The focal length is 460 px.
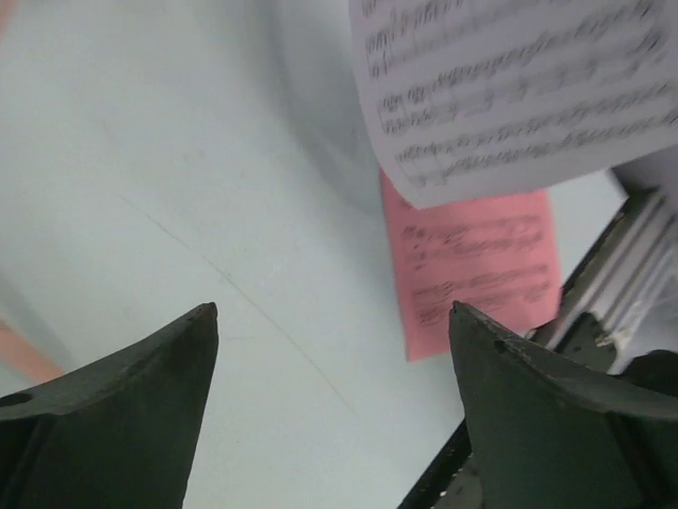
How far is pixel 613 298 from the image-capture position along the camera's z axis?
0.545m

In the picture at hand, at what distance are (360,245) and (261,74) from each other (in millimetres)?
175

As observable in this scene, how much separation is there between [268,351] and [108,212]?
0.166 metres

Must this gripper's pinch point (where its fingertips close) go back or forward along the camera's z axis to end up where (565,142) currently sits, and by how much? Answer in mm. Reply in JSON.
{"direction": "forward", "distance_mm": 94}

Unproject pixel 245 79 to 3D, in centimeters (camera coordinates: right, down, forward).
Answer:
(-8.1, -15.2, 39.4)

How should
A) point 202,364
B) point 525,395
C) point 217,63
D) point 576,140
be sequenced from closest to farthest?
point 525,395 < point 202,364 < point 576,140 < point 217,63

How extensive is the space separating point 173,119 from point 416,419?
13.49 inches

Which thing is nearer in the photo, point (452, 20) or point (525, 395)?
point (525, 395)

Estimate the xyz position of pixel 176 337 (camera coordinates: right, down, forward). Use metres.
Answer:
(-0.040, 0.020, 0.111)

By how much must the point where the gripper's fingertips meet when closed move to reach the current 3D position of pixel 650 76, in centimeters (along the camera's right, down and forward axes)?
(15.2, -10.5, 6.8)

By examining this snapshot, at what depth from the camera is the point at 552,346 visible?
502 mm

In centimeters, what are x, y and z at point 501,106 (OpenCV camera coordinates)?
(9.2, -8.3, 25.7)

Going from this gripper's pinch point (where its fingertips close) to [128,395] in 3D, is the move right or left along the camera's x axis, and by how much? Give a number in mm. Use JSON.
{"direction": "left", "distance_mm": 37}

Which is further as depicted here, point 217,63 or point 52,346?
point 217,63

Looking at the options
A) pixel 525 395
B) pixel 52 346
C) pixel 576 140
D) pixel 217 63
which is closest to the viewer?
pixel 525 395

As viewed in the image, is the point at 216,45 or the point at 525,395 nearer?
the point at 525,395

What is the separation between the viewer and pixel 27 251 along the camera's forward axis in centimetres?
32.1

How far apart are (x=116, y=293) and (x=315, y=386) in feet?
0.584

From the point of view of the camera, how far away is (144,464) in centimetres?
9.2

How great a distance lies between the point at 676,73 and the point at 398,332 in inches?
11.36

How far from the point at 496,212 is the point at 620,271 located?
0.198 m

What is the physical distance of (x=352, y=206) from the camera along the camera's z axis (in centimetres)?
42.3

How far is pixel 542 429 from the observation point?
81 mm

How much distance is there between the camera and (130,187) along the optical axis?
35.1 cm

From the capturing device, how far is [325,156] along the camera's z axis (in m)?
0.417

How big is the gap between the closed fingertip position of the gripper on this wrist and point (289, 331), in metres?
0.249

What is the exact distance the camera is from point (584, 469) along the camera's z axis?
6.8 centimetres
